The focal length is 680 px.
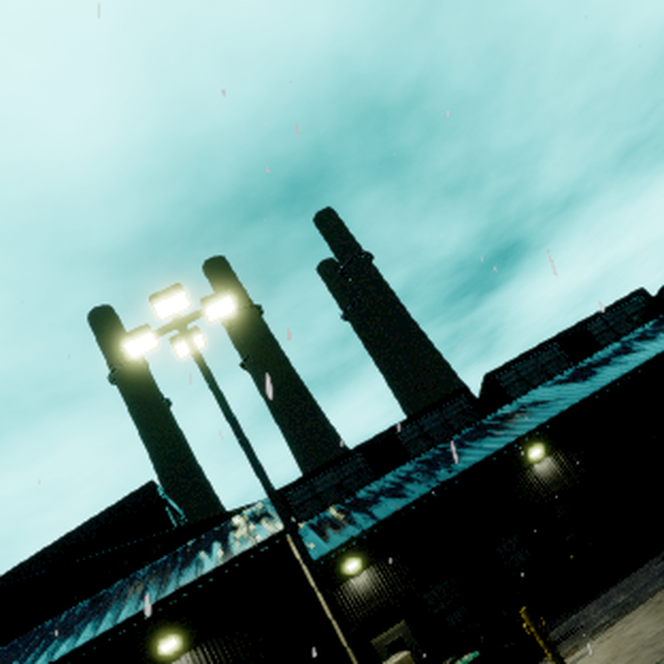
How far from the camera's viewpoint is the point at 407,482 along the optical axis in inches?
1001

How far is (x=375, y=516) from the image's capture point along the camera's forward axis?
2286 centimetres

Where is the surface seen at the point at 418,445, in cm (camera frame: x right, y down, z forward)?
(437, 567, 3265)

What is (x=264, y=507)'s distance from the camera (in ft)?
68.0

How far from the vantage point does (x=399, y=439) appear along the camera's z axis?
32.7 metres

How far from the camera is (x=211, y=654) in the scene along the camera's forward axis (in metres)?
20.3

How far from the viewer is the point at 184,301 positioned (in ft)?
46.9

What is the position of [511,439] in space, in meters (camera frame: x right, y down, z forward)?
(6.46, 3.89, 23.38)

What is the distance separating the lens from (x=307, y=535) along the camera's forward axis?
83.5ft

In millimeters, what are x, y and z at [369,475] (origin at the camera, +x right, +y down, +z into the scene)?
(1948, 6944, 32010)

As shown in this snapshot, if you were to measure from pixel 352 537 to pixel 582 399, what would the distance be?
961cm

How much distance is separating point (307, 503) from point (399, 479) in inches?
256

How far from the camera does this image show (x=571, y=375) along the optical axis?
2917 centimetres

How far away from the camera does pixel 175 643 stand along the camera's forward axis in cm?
2031
